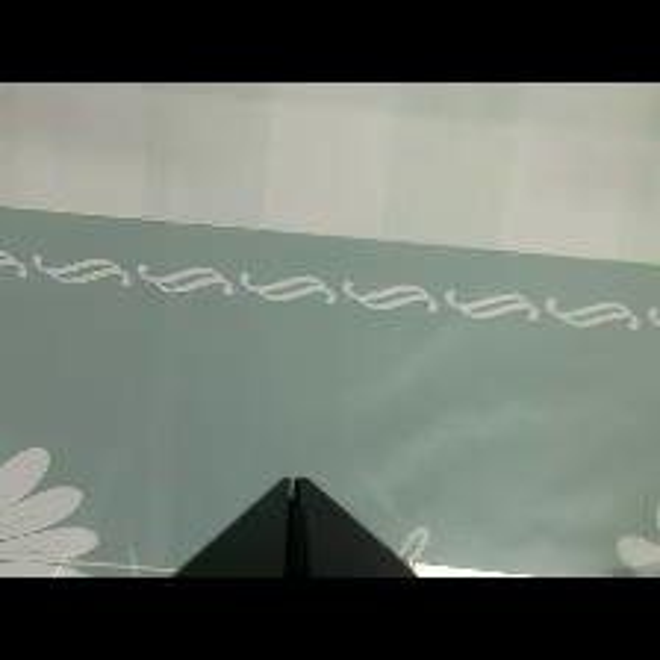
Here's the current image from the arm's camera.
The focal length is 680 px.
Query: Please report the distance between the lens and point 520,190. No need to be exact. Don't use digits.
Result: two hundred thirty-one millimetres
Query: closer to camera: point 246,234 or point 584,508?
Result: point 246,234
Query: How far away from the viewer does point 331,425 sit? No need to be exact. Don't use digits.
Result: two hundred sixty millimetres
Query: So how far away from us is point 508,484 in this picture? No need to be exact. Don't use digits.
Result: two hundred sixty-nine millimetres
